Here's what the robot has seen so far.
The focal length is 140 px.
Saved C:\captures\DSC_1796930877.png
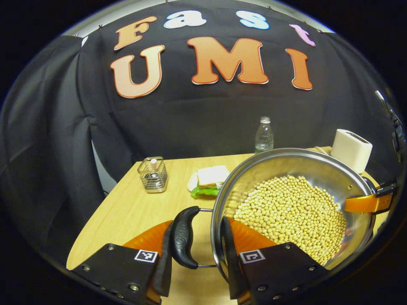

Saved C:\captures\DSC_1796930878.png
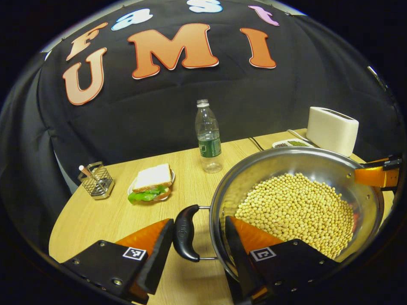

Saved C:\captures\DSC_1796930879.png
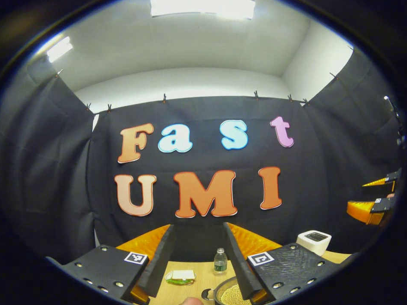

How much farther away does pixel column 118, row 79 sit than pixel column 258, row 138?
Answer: 120.0 centimeters
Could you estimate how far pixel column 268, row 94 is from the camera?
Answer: 196.9 centimeters
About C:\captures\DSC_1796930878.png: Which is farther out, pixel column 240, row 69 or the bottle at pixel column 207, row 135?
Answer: pixel column 240, row 69
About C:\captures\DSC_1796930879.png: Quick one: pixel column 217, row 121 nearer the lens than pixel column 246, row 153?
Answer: no
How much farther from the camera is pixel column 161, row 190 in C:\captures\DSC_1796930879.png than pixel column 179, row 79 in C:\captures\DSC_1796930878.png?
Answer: 26.9 centimeters
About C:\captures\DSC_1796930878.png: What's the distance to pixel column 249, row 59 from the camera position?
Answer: 43.3 centimeters
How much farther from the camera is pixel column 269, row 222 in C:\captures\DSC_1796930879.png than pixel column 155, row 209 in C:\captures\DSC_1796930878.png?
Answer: 35.2 centimeters
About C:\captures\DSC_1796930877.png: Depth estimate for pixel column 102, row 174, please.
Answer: 64.5 centimeters
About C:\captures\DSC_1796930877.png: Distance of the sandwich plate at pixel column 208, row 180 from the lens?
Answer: 39.5 centimeters
